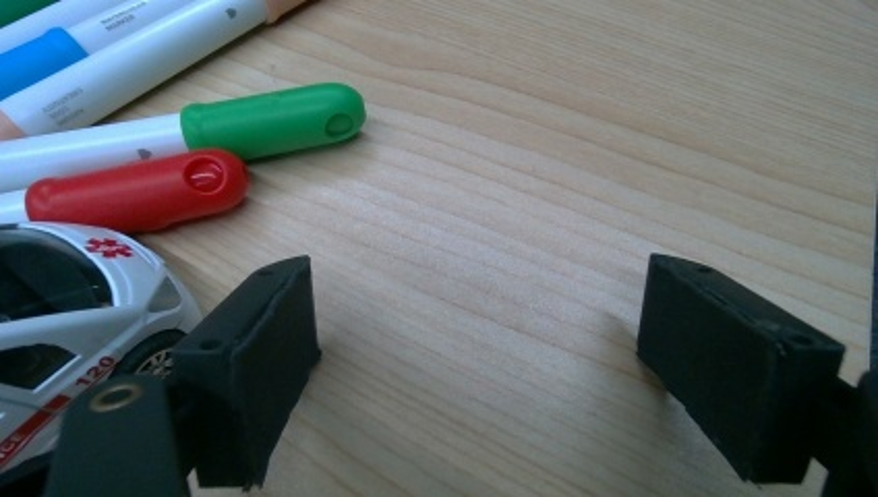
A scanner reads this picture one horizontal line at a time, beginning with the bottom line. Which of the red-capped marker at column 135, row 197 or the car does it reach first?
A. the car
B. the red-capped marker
A
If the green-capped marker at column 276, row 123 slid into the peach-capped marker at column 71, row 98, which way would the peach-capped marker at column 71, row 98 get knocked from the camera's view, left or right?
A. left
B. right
A
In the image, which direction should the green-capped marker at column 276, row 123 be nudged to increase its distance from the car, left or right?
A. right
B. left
A
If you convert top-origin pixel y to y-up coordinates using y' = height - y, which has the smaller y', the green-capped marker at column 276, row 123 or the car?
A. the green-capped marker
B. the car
B
